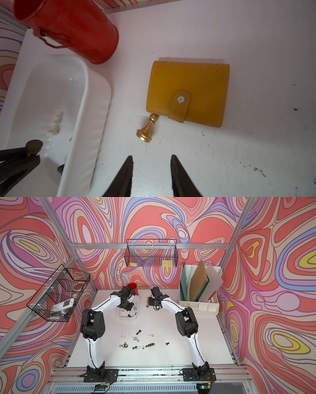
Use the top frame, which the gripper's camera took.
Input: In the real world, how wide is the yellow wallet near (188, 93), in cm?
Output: about 10.6 centimeters
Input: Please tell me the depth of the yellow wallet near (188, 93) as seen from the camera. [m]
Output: about 0.150 meters
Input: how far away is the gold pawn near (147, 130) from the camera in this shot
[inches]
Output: about 6.5 inches
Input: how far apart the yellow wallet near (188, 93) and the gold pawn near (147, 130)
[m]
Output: about 0.077 meters
